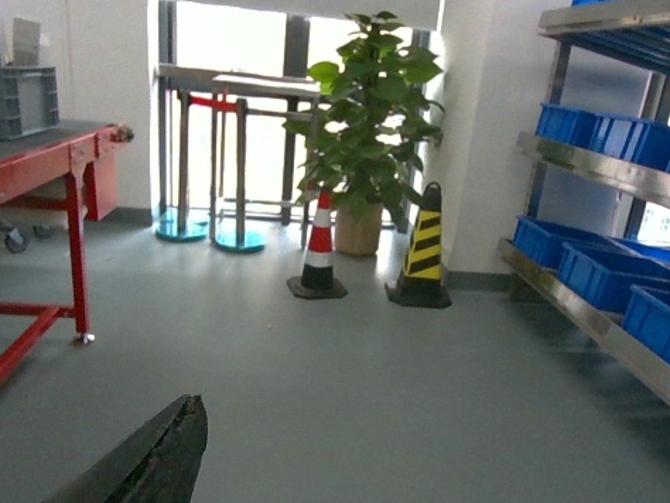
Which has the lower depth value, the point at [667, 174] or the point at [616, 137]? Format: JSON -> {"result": "point at [667, 174]"}
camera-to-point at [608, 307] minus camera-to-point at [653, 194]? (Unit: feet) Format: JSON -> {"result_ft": 1.0}
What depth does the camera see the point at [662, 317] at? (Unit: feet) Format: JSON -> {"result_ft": 6.0}
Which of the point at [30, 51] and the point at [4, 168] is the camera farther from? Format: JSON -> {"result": "point at [30, 51]"}
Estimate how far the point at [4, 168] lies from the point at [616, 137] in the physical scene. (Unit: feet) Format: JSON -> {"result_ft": 6.8}
